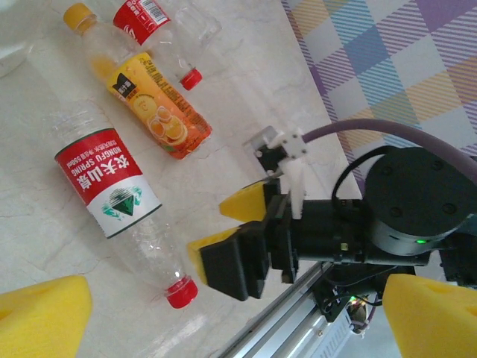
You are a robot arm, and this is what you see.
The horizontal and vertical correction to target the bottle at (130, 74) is 0.115 m left and 0.036 m up.
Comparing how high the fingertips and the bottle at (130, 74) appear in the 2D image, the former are lower.
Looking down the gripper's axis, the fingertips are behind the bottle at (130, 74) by 0.272 m.
